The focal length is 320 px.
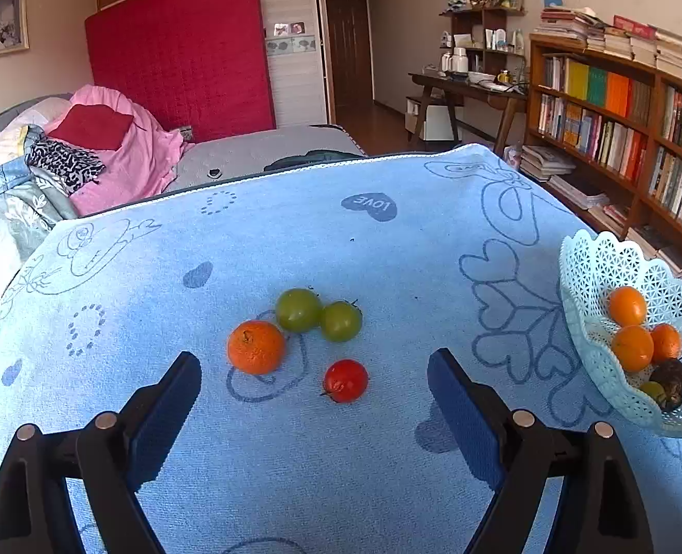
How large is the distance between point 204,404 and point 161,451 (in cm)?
13.2

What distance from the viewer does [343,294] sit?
0.271 metres

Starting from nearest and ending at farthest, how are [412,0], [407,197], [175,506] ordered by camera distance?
[175,506], [407,197], [412,0]

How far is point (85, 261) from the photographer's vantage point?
30.8 cm

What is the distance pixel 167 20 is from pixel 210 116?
113.0 cm

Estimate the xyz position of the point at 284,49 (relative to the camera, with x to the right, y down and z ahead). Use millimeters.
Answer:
(-529, -2298, 2593)

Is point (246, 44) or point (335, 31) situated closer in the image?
point (246, 44)

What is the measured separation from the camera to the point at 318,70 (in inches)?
110.95

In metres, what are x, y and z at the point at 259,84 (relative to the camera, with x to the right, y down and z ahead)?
(-0.719, -1.775, 2.482)

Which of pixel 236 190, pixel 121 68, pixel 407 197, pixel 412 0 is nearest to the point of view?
pixel 407 197

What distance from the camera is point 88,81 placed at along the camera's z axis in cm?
191.7

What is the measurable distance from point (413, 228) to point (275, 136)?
73.04 inches

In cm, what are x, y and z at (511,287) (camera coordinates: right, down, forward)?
(15.8, 1.1, 26.5)

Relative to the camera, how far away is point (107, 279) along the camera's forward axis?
283 millimetres

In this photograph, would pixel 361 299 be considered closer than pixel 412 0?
Yes

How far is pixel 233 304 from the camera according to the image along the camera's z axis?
0.263 metres

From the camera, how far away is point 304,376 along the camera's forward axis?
0.211m

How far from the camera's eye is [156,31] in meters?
1.914

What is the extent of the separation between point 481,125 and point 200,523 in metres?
2.829

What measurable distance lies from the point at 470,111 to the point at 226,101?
2.211 metres

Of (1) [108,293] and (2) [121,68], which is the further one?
(2) [121,68]

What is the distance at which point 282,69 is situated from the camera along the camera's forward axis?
105.64 inches

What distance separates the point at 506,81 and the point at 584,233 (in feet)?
7.109
